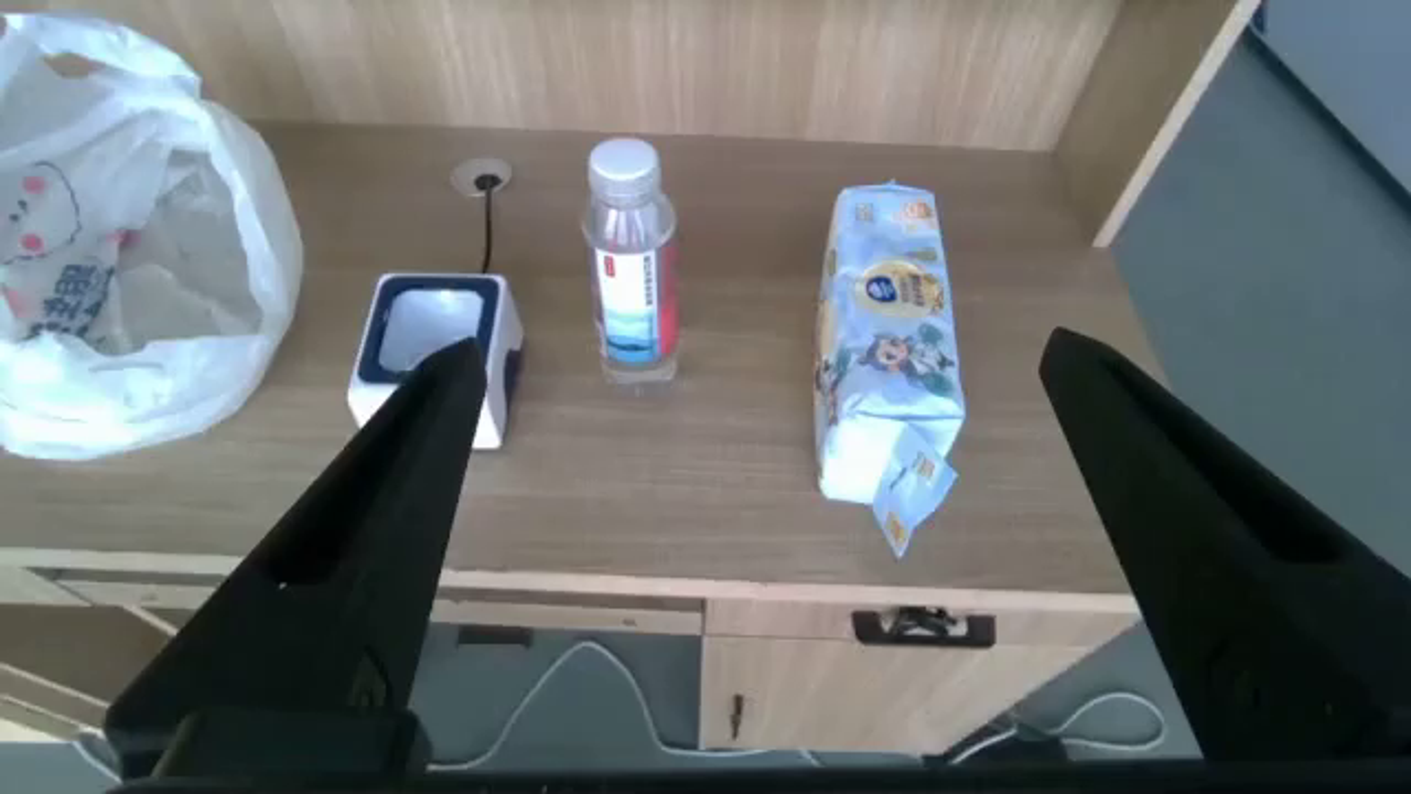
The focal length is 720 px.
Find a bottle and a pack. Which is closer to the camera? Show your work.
Bottle: at (625, 263), depth ≈ 42.9 cm
Pack: at (887, 331), depth ≈ 48.3 cm
Comparison: 42.9 < 48.3
Closer: bottle
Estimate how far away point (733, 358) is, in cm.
60.1
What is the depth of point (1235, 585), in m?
0.080
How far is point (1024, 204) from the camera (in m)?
0.714
